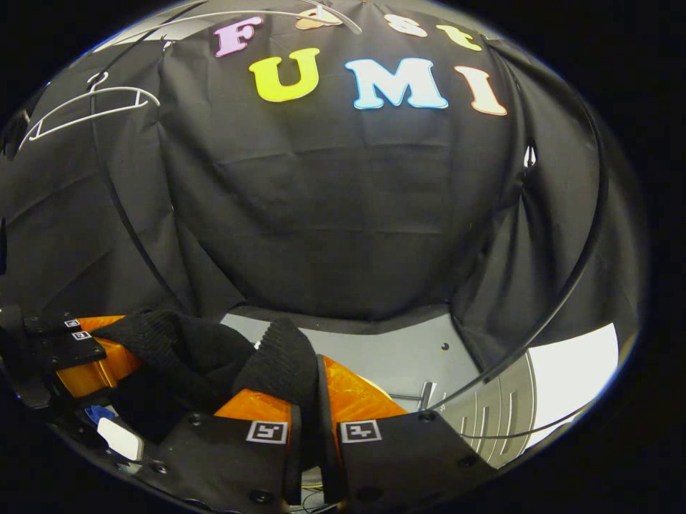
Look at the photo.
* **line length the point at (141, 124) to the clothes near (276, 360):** 115.8 cm.
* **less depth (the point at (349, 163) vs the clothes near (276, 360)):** The clothes near (276, 360).
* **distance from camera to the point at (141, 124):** 51.8 cm.
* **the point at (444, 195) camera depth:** 79.9 cm.
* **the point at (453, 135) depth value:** 65.8 cm.
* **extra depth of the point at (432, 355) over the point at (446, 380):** 12.2 cm.
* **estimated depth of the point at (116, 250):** 63.3 cm.
